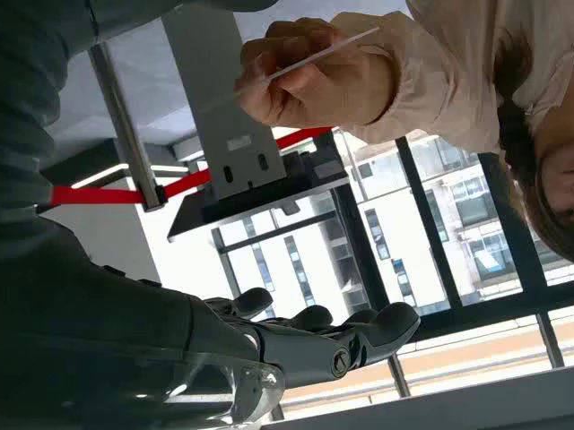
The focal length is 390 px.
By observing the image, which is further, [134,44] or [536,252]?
[536,252]

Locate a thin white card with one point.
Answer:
(309,59)

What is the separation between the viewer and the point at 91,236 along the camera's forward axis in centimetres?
305.1

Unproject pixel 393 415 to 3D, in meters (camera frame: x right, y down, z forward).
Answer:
(0.814, 1.533, 2.872)

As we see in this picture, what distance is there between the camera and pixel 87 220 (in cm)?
307.1

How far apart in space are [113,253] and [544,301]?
3418 mm

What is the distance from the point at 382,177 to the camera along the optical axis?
343.1 centimetres

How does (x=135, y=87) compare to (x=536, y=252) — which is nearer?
(x=135, y=87)

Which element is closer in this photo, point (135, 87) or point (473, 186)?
point (135, 87)

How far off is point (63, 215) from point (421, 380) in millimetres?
3334

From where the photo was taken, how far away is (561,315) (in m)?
2.998

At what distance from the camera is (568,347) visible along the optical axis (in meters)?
2.983

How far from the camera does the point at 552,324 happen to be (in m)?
3.020

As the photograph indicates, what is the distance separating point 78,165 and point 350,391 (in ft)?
10.181

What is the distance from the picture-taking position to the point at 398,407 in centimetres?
286.0

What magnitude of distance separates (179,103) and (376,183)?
1.768 metres

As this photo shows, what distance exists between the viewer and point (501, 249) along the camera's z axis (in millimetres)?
3123

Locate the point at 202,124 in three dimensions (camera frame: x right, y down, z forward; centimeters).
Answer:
(-22.9, -24.6, 107.5)
